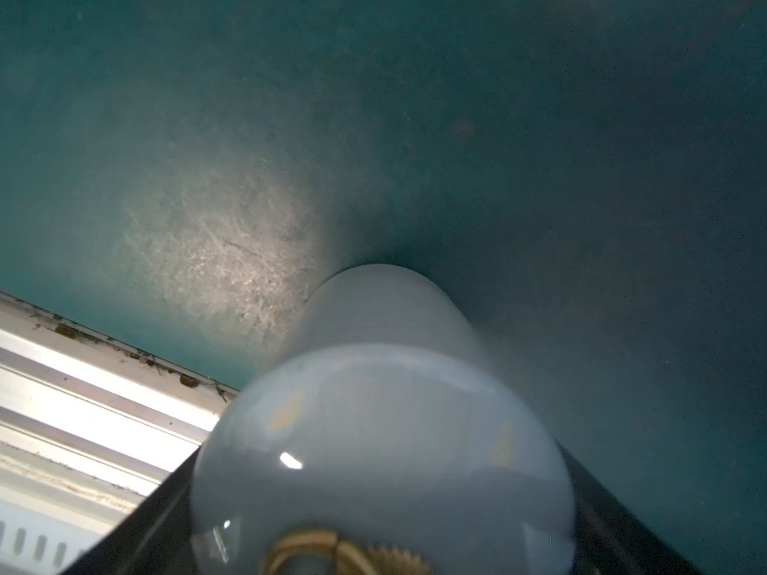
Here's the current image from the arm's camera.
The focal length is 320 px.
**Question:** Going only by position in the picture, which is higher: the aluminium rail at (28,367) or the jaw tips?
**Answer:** the aluminium rail at (28,367)

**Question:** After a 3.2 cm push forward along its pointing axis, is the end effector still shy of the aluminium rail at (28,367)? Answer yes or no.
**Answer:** yes

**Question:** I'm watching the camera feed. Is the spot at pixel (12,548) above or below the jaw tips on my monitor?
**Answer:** below

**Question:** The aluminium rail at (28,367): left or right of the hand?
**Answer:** left

